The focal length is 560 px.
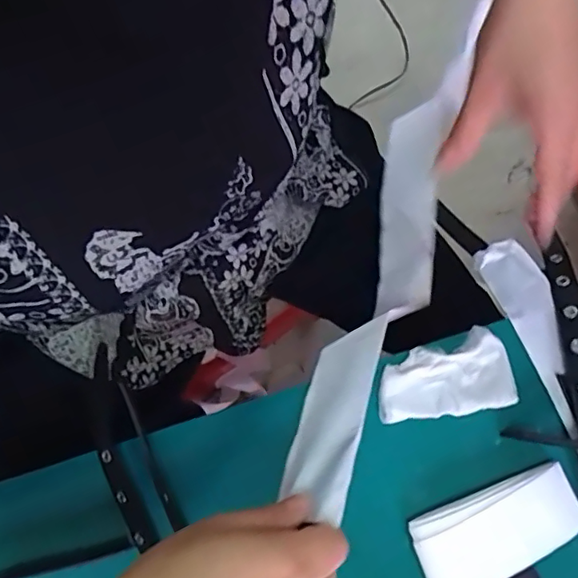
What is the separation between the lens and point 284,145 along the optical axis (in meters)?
0.293

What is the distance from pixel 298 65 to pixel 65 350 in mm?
359

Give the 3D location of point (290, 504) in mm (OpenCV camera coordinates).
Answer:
(1, 109, 279)

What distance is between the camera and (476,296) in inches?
26.14

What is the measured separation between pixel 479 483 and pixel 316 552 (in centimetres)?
19.8

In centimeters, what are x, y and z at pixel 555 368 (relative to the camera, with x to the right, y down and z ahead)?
(19.7, 5.9, 40.7)

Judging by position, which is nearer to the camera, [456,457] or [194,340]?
[456,457]

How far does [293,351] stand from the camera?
1.140 metres

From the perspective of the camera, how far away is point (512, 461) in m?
0.397

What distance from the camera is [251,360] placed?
1.065 m

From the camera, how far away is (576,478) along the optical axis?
0.388 m

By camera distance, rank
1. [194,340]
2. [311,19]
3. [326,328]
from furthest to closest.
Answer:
[326,328] → [194,340] → [311,19]

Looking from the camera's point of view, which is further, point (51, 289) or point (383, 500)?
point (383, 500)

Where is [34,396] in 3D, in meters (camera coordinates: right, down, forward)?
(-0.237, 0.101, 0.527)

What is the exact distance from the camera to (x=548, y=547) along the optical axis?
381mm

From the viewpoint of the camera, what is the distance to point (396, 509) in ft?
1.285

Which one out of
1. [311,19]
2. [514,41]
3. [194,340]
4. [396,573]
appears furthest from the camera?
[194,340]

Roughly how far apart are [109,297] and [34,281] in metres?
0.040

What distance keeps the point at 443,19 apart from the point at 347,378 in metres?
0.991

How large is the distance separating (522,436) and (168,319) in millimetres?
306

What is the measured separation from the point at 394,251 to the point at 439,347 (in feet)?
0.302

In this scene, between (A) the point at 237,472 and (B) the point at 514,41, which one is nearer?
(B) the point at 514,41

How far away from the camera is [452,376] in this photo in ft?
1.356
